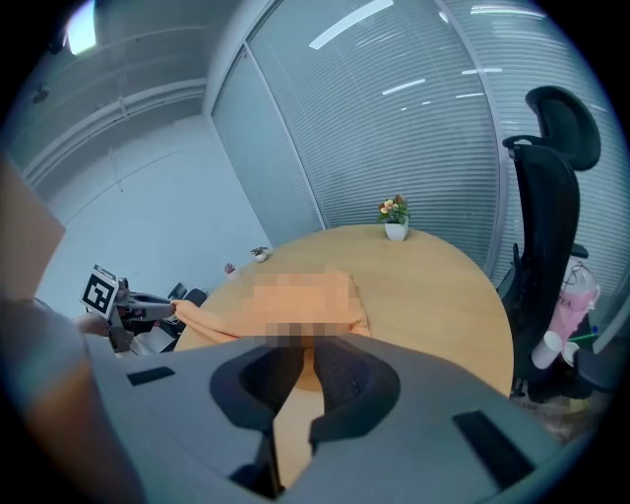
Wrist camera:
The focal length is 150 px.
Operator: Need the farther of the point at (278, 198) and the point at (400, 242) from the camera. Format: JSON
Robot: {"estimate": "point at (278, 198)"}
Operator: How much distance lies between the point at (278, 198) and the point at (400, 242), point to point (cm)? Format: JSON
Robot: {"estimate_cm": 120.6}
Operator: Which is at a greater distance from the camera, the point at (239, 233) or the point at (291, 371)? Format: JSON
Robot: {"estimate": "point at (239, 233)"}
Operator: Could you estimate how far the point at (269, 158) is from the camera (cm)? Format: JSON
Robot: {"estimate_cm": 113.6}
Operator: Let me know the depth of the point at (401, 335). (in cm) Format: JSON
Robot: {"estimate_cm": 22.6}
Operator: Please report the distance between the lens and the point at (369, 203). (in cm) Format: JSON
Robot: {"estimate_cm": 84.1}
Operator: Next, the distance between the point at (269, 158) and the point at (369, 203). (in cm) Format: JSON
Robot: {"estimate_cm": 93.3}
